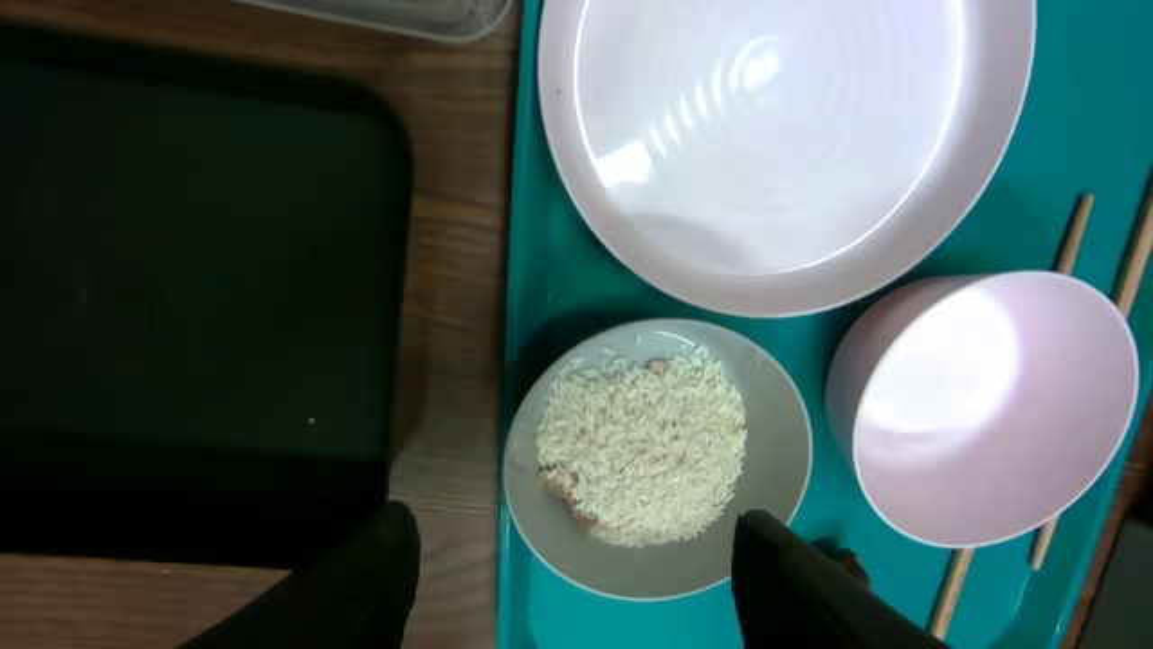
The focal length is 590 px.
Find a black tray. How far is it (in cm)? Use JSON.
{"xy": [206, 177], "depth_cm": 22.5}
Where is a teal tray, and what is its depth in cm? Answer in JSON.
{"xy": [1083, 141], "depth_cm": 25.3}
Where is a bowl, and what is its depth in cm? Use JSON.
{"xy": [667, 570], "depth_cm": 24.9}
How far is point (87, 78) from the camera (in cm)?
21.2
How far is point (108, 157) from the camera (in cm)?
22.0
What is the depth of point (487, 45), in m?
0.224
